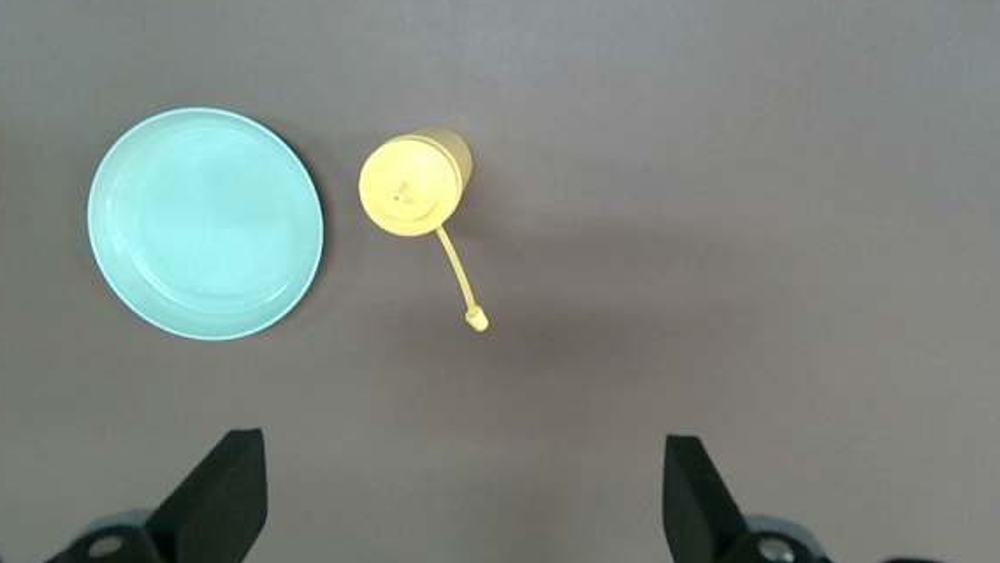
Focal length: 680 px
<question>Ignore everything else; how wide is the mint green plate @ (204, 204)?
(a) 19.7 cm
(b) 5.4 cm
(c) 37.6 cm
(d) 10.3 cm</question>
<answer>a</answer>
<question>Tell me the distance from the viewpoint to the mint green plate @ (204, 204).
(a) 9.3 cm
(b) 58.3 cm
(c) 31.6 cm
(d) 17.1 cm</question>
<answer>b</answer>
